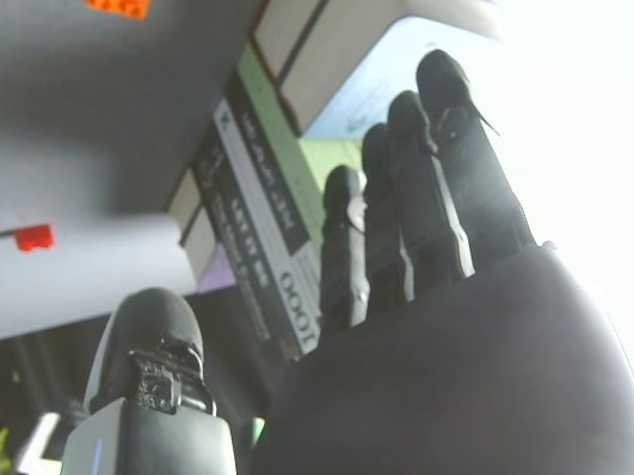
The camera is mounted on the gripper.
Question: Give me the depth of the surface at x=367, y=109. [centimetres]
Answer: 22.7 cm

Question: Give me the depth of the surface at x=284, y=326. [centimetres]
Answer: 23.2 cm

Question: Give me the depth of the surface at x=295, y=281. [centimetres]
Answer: 21.8 cm

